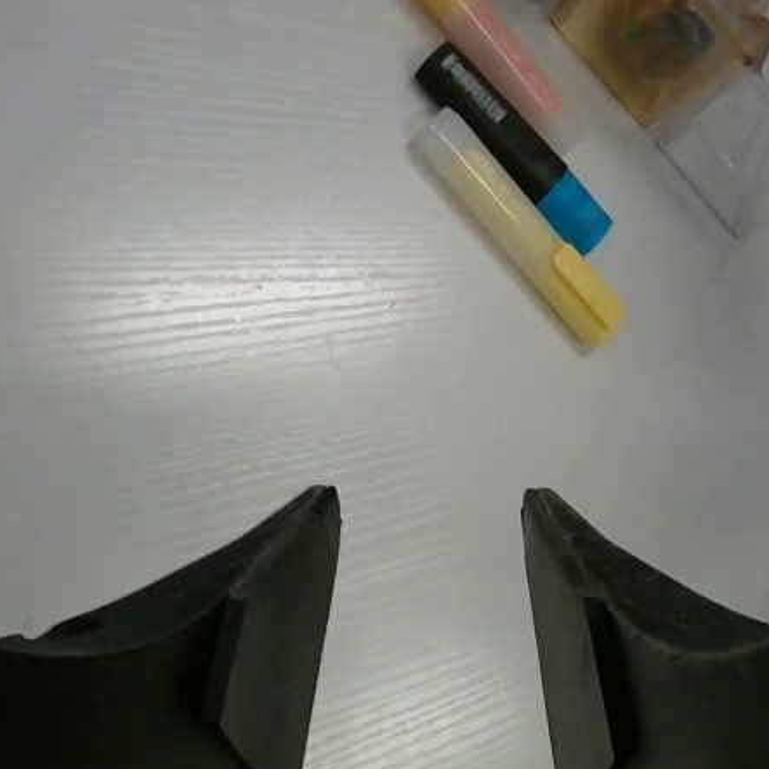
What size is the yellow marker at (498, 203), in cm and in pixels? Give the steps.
Real span ≈ 11.2 cm
Endpoints: (430, 125), (611, 332)
Apparent span = √((611 - 430)² + (332 - 125)²) = 275 px
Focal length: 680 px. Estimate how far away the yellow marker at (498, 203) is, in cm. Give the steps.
Depth = focal length × real span / apparent span = 680 × 11.2 / 275 = 27.7 cm
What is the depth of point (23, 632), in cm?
18.4
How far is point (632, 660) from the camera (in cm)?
6.1
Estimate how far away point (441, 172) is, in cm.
27.3
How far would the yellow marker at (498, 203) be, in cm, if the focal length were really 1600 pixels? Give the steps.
Depth = focal length × real span / apparent span = 1600 × 11.2 / 275 = 65.2 cm
